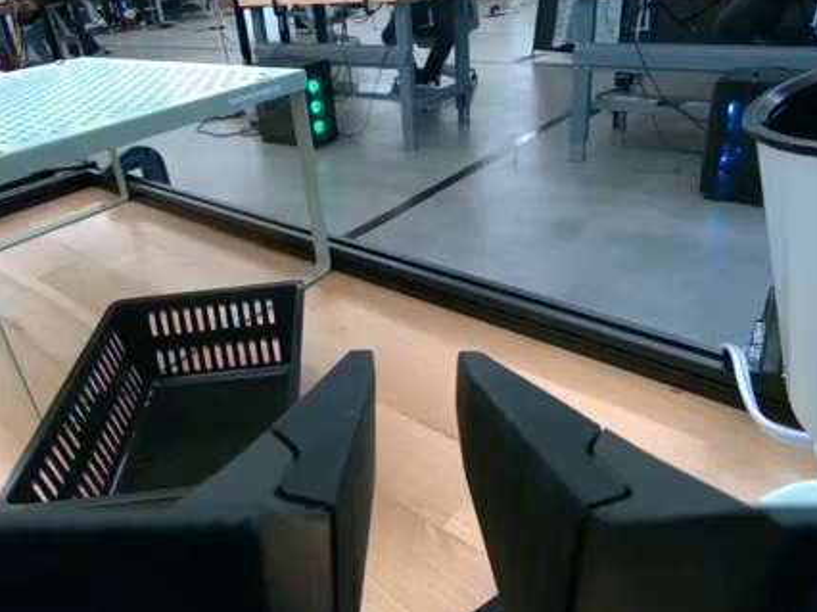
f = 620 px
Query: Would you need to slide right to line up with the black basket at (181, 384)? Yes or no?
Result: No.
Query: vertical gripper-frame offset to the black basket? Give it in inches. A rough figure will do. Reply in plain English.
Result: Around 5 in down, I think.
Query: In the direction the gripper is pointing, how far off is the black basket? Give it in inches. A rough figure will do. Reply in plain English.
Result: 9 in.
